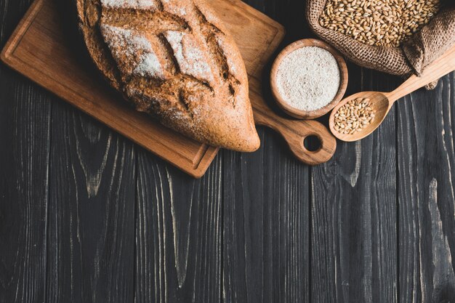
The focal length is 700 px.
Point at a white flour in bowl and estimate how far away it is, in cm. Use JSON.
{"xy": [308, 78], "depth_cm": 73.6}
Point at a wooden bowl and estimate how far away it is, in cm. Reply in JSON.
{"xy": [319, 110], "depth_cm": 73.5}
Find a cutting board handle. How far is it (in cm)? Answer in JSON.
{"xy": [299, 136], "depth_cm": 75.7}
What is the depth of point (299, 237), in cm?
77.8
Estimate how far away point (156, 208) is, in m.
0.77
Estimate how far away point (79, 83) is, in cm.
74.8
